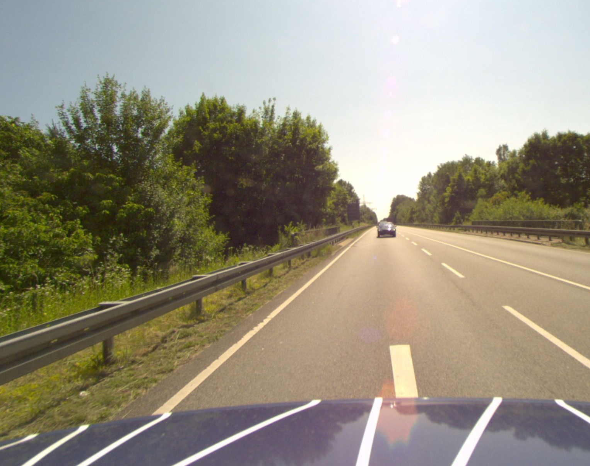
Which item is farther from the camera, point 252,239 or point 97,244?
point 252,239

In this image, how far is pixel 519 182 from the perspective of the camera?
39.5 m

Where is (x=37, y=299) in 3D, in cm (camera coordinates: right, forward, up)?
(-404, 702, -108)

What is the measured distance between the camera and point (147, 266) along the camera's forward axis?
411 inches

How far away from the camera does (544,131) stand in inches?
1530

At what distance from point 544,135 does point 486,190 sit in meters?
10.6

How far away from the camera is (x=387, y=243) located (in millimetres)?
23683

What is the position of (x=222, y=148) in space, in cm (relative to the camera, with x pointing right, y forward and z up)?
(-553, 3130, 700)

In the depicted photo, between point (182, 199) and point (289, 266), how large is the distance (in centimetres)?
386

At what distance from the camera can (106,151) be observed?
1092 centimetres

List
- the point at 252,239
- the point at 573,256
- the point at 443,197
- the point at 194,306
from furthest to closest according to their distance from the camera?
1. the point at 443,197
2. the point at 252,239
3. the point at 573,256
4. the point at 194,306

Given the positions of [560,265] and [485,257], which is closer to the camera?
[560,265]

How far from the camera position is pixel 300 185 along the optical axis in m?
30.0

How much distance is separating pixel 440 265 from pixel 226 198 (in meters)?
24.4

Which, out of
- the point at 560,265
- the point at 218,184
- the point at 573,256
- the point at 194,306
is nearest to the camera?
the point at 194,306

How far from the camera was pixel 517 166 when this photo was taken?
40427 millimetres

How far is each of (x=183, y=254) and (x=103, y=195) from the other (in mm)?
2628

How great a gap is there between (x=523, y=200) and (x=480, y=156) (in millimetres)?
28625

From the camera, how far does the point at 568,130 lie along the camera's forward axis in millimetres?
39362

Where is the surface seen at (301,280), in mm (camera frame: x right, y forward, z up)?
(293, 10365, -1368)

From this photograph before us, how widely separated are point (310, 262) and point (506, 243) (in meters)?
11.5

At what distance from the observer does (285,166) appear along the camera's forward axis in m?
33.8

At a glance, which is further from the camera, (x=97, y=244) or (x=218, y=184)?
(x=218, y=184)
